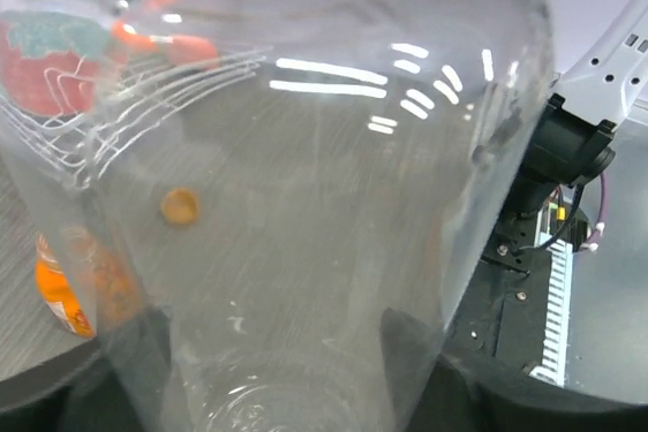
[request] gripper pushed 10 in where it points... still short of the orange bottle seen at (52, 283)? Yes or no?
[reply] No
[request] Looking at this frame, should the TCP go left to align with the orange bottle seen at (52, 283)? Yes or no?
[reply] Yes
